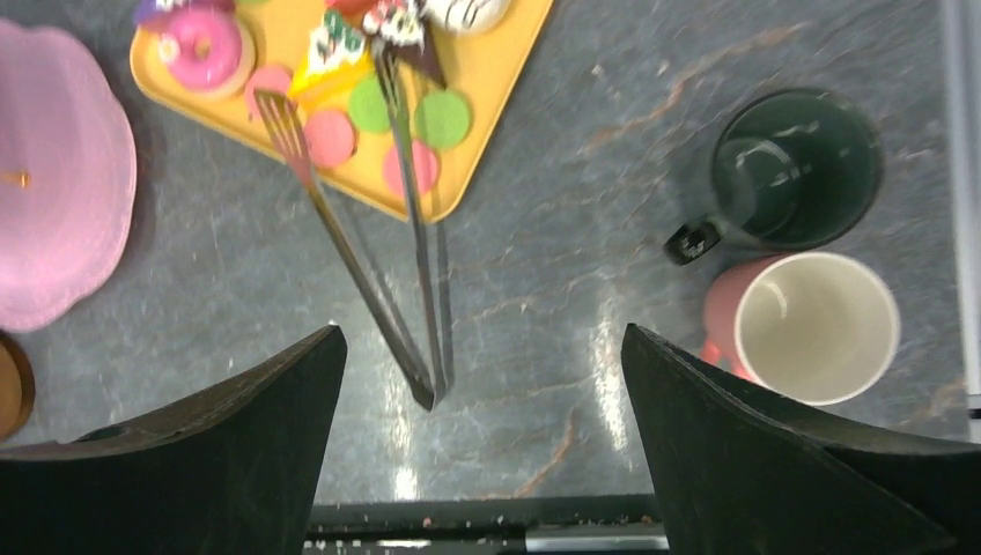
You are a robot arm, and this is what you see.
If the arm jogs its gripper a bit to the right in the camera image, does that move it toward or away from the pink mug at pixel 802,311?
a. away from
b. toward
b

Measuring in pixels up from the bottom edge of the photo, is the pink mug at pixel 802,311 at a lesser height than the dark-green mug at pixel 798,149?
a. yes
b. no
a

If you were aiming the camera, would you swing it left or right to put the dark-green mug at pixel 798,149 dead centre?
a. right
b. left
a

